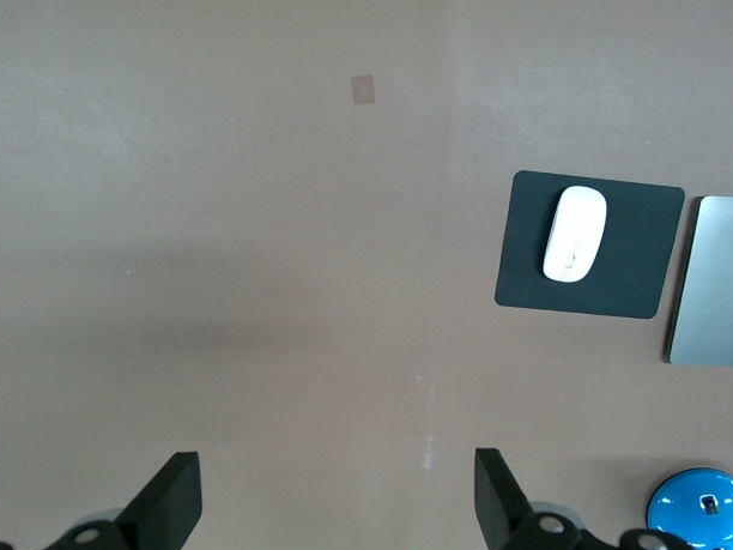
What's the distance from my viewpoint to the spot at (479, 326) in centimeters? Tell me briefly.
In this image, the depth of the spot at (479, 326) is roughly 57.3 cm.
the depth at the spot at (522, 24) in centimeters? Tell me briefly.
In camera coordinates, the spot at (522, 24) has a depth of 50.2 cm.
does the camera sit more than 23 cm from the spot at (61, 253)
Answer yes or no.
Yes
